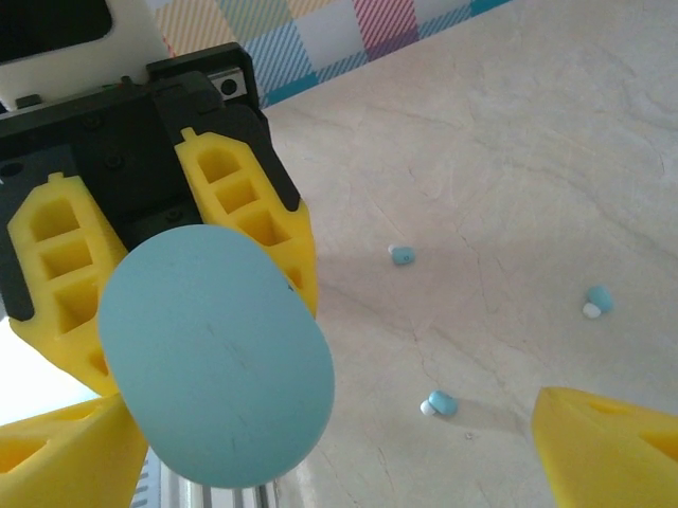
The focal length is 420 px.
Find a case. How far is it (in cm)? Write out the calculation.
Pixel: (213, 372)
Edges: (147, 242), (286, 471)
Span in the image = √((286 - 147)² + (471 - 242)²) = 268 px
Real span ≈ 5.7 cm
Distance = focal length × real span / span in the image = 420 × 5.7 / 268 = 8.9 cm
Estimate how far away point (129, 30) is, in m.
0.129
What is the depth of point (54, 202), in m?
0.106
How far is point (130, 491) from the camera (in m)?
0.087
